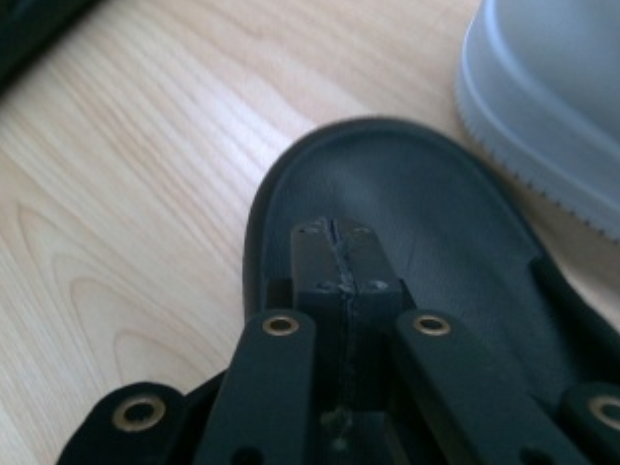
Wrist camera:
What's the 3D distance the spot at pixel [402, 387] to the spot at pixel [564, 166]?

~10.0 cm.

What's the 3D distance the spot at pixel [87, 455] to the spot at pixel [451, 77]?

~17.8 cm.

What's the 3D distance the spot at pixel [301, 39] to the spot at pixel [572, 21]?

~11.8 cm.

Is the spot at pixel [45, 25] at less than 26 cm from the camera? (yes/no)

Yes.

